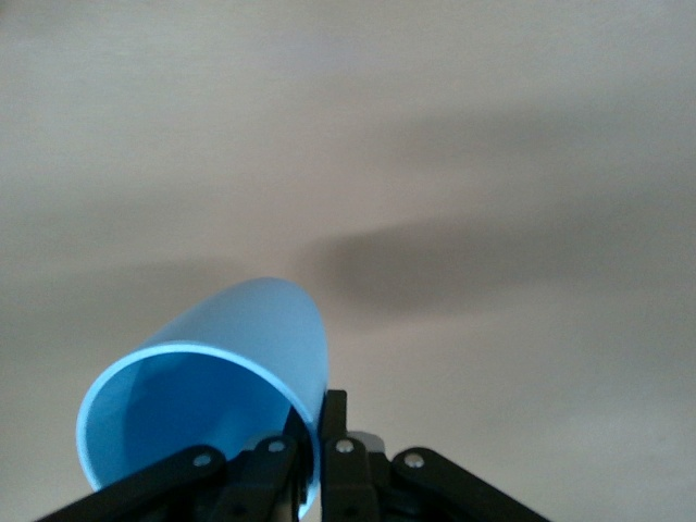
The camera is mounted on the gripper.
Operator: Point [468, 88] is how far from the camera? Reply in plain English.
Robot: As far as I can tell, point [468, 88] is 10.3 inches from the camera.
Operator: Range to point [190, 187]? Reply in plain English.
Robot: From the lens, point [190, 187] is about 11.1 inches away.
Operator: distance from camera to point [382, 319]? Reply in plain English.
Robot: Point [382, 319] is at a depth of 12.9 inches.
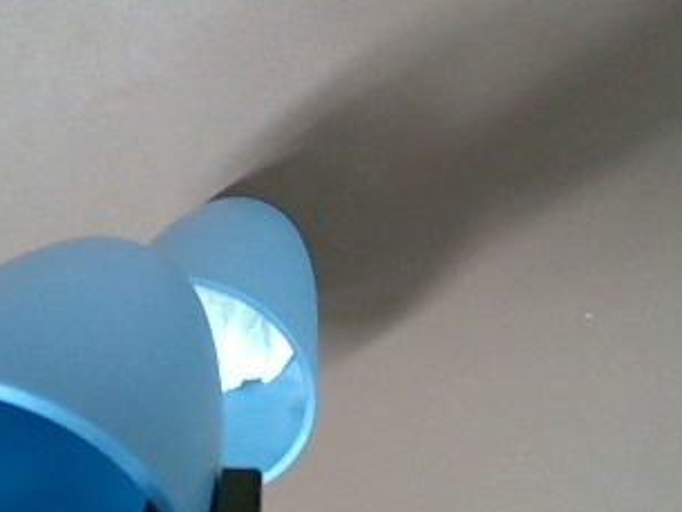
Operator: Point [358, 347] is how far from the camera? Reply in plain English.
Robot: As far as I can tell, point [358, 347] is 14.4 inches from the camera.
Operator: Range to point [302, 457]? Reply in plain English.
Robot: From the lens, point [302, 457] is about 15.4 inches away.
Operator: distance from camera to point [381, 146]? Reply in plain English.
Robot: Point [381, 146] is at a depth of 13.0 inches.
